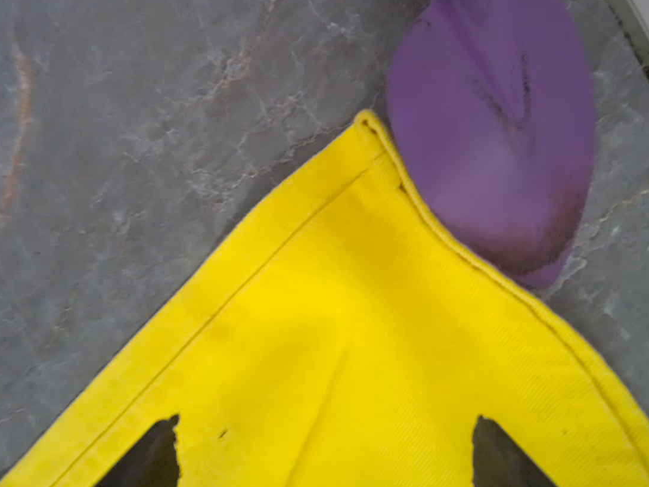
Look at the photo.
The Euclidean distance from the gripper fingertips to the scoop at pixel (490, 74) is 11.1 centimeters.
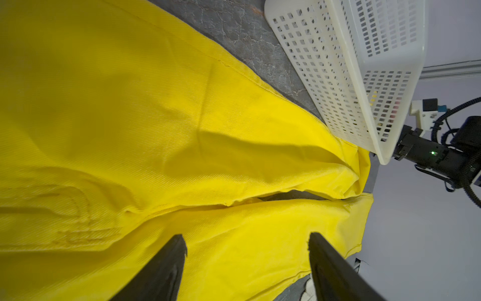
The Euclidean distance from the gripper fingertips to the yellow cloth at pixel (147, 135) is 11.0 centimeters.
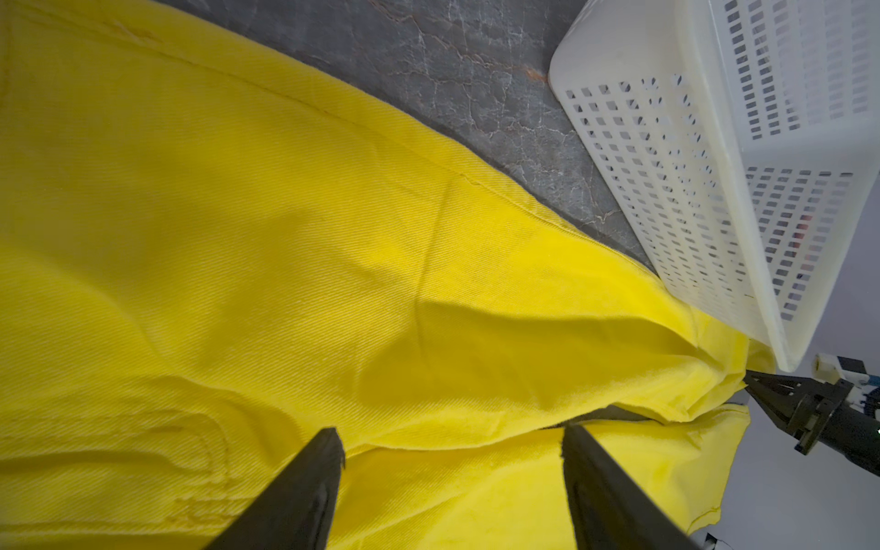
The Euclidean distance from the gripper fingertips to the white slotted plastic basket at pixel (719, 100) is 16.4 centimeters.
